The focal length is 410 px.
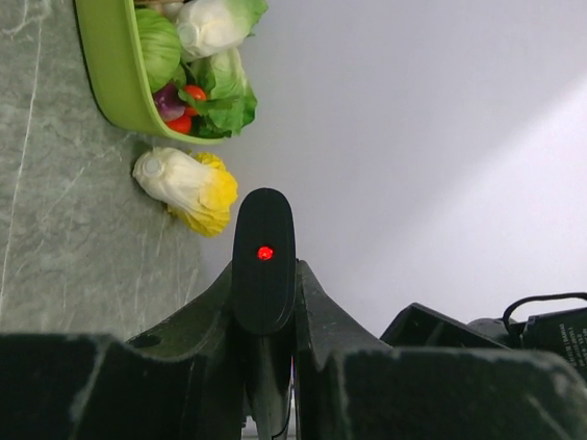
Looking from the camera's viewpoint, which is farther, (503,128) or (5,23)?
(503,128)

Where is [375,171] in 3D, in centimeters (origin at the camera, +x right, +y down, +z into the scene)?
(15.8, -9.5, 79.1)

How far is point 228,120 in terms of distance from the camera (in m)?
0.691

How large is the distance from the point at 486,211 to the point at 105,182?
2.186 ft

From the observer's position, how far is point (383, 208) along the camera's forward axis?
797mm

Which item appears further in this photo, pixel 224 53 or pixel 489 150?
pixel 489 150

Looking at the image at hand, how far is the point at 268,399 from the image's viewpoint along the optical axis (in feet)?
0.391

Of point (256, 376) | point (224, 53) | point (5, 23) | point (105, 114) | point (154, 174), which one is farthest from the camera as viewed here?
point (224, 53)

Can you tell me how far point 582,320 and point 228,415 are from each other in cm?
30.8

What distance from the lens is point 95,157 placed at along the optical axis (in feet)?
1.548

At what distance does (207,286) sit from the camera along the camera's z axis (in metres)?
0.815

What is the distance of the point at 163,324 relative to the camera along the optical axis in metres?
0.085

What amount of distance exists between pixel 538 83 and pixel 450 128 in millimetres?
177

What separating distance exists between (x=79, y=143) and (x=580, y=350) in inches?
19.68

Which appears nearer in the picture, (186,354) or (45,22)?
(186,354)

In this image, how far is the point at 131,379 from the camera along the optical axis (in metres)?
0.042

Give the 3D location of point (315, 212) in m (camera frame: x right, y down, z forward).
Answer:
(0.044, -0.015, 0.808)

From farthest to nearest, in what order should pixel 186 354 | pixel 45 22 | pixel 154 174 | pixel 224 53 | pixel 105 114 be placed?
pixel 224 53, pixel 154 174, pixel 105 114, pixel 45 22, pixel 186 354

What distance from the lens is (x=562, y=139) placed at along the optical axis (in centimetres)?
75.5

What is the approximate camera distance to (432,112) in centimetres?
77.2

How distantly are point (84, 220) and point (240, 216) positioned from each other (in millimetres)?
403

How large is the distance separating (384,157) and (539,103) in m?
0.300

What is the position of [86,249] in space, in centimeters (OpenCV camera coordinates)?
(-22.5, 3.2, 44.0)
